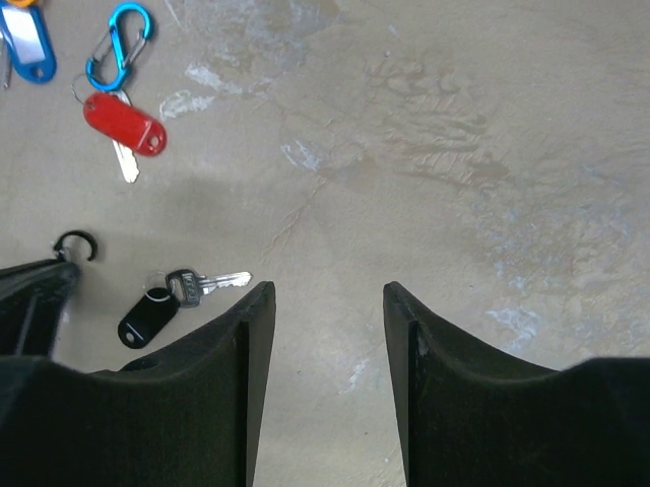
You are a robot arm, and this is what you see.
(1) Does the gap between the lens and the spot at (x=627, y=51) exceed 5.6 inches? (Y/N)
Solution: Y
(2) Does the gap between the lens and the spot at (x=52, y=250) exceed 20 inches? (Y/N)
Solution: N
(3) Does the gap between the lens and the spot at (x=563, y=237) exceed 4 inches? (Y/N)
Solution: Y
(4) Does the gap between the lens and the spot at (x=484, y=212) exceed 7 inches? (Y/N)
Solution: Y
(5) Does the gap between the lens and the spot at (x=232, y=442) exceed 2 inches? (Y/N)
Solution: Y
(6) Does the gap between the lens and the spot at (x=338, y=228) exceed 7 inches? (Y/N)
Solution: Y
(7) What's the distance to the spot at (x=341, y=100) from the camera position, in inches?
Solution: 8.8 inches
